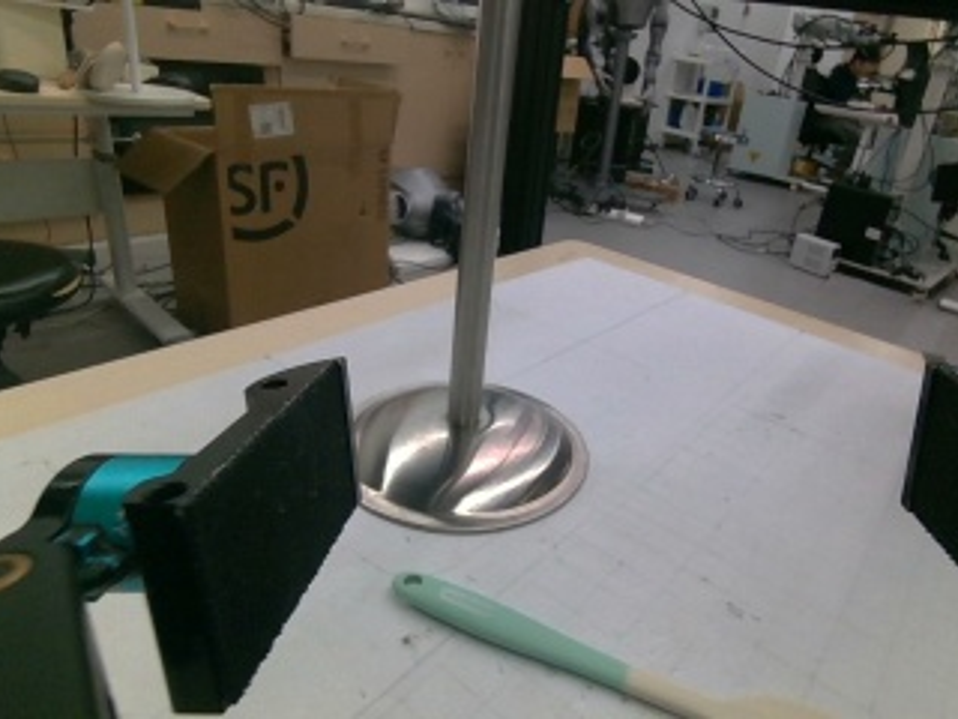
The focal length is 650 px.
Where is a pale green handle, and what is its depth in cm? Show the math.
Pixel: (444, 600)
Endpoints: (397, 581), (625, 679)
Span in pixels = √((625 - 397)² + (679 - 581)²) = 248 px
Physical span ≈ 10.3 cm
Depth = focal length × physical span / span in pixels = 650 × 10.3 / 248 = 27.0 cm
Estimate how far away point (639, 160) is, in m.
4.632
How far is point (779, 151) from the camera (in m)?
5.097
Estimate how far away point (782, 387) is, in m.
0.514
